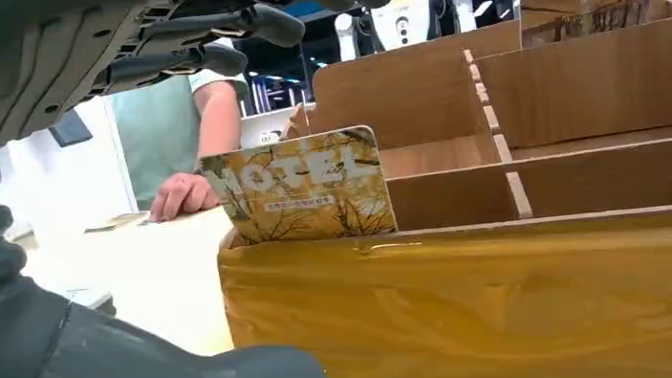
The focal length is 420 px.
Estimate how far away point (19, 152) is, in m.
0.565
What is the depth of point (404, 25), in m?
1.915
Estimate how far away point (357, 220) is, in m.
0.130
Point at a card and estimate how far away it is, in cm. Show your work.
Pixel: (302, 191)
Edge pixels: (224, 210), (384, 176)
Size in the image = sqrt((384 - 224)^2 + (210 - 176)^2) = 164 px
Actual size: about 5.3 cm
Depth = focal length * actual size / size in the image = 420 * 5.3 / 164 = 13.6 cm
